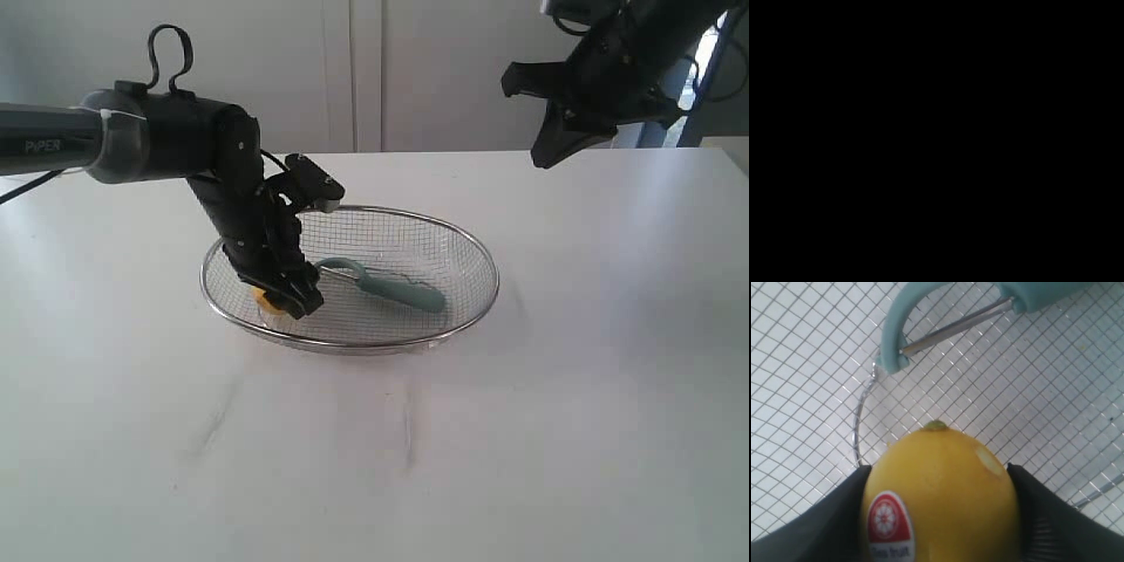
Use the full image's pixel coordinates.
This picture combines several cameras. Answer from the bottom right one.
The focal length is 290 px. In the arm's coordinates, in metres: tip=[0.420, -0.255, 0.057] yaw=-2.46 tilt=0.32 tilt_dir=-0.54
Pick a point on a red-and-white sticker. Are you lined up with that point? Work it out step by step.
Red-and-white sticker: at (889, 524)
Going straight down, the gripper lands at: (940, 485)
Offset right in the picture ≈ -0.013 m
Offset up in the picture ≈ -0.001 m
Picture right, in the arm's axes = (cos(yaw), sin(yaw)) = (cos(-2.46), sin(-2.46)) = (-0.777, -0.630)
Picture up, in the arm's axes = (-sin(yaw), cos(yaw)) = (0.630, -0.777)
Move = offset right × picture right + offset up × picture up = -0.013 × (-0.777, -0.630) + (-0.001) × (0.630, -0.777) = (0.009, 0.009) m
New position = tip + move = (0.420, -0.255) + (0.009, 0.009) = (0.429, -0.246) m
Distance to move = √(0.009² + 0.009²) = 0.013 m
Lined up (within 0.02 m)? 0.013 < 0.02, so yes
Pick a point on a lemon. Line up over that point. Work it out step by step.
Lemon: at (940, 486)
Going straight down, the gripper lands at: (940, 485)
Offset right in the picture ≈ 0.003 m
Offset up in the picture ≈ 0.010 m
Picture right, in the arm's axes = (cos(yaw), sin(yaw)) = (cos(-2.46), sin(-2.46)) = (-0.777, -0.630)
Picture up, in the arm's axes = (-sin(yaw), cos(yaw)) = (0.630, -0.777)
Move = offset right × picture right + offset up × picture up = 0.003 × (-0.777, -0.630) + 0.010 × (0.630, -0.777) = (0.004, -0.010) m
New position = tip + move = (0.420, -0.255) + (0.004, -0.010) = (0.424, -0.265) m
Distance to move = √(0.004² + (-0.010)²) = 0.011 m
Lined up before the move (within 0.02 m)? 0.011 < 0.02, so yes
